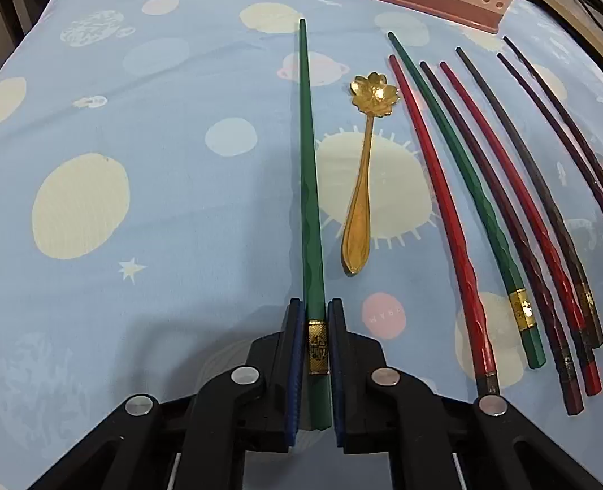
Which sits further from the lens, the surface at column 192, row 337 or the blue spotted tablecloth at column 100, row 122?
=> The blue spotted tablecloth at column 100, row 122.
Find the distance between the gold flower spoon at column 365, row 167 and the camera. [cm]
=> 16.2 cm.
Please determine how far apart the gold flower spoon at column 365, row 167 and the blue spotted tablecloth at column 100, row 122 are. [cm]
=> 13.9 cm.
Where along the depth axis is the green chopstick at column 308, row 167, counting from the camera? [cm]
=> 15.6 cm.
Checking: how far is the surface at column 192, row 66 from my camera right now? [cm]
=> 17.6 cm.
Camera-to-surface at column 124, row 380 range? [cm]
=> 10.9 cm.
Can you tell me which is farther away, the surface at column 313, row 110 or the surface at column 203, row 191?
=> The surface at column 313, row 110.
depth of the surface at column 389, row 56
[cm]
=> 20.7 cm.
